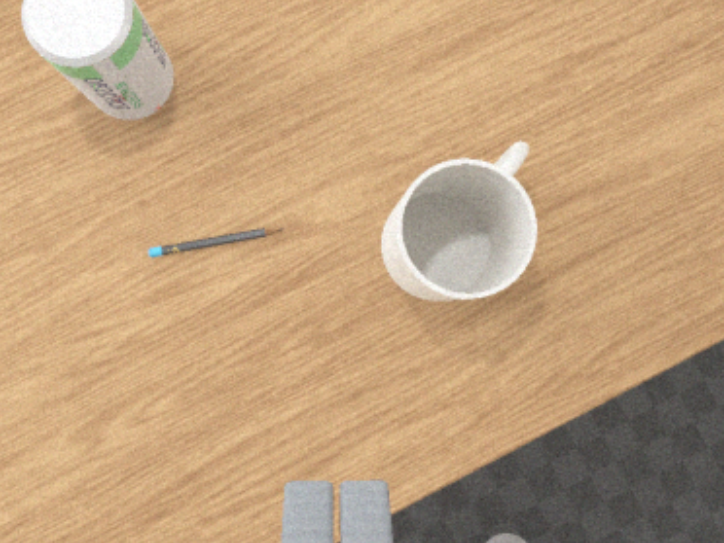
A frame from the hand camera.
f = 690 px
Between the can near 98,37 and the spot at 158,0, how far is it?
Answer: about 14.6cm
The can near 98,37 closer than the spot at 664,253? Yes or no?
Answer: yes
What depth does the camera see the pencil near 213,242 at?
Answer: about 50.5cm
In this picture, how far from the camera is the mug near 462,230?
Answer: about 51.9cm
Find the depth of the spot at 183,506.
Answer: about 50.0cm
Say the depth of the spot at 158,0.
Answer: about 52.0cm
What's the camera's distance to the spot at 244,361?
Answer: about 50.8cm
